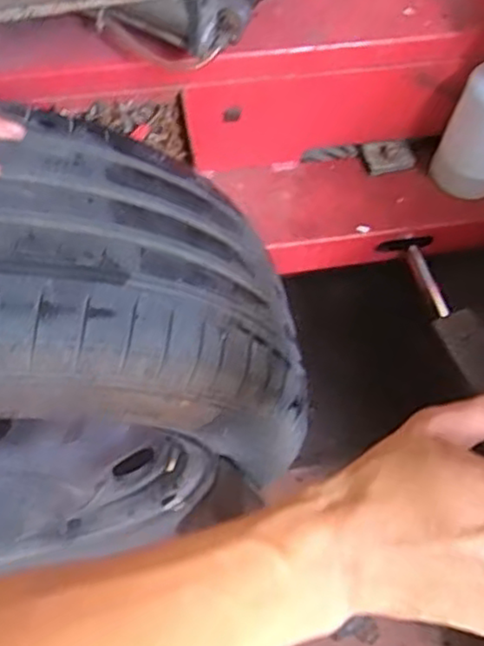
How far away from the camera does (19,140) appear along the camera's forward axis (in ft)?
1.505

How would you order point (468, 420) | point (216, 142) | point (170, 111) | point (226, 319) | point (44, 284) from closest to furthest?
point (468, 420) → point (44, 284) → point (226, 319) → point (170, 111) → point (216, 142)

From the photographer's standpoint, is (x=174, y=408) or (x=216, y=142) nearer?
(x=174, y=408)

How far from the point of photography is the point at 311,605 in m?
0.327

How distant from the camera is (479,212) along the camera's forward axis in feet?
2.926

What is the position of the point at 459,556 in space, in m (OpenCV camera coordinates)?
(0.099, 0.105, 0.334)

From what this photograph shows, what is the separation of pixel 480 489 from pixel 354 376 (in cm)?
84.5

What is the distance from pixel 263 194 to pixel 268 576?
2.018ft

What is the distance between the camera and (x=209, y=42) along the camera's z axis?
25.26 inches

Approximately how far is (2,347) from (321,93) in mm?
528

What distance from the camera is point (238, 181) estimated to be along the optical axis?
870 mm

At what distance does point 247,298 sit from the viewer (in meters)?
0.554

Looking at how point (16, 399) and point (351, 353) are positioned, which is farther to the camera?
point (351, 353)

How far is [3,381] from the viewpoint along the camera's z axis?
0.410m

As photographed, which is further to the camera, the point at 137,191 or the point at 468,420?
the point at 137,191

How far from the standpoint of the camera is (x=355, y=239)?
0.871 metres

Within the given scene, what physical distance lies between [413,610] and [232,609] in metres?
0.102

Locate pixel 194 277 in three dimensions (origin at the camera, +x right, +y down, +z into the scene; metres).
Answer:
(-0.035, -0.033, 0.502)

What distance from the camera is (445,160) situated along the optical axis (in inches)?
34.29

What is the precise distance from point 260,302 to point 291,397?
88 mm

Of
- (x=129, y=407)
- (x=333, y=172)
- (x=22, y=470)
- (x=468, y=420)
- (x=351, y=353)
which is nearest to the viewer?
(x=468, y=420)

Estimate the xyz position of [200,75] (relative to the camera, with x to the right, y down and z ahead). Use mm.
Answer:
(-46, -275, 741)

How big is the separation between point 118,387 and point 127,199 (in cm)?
13.6
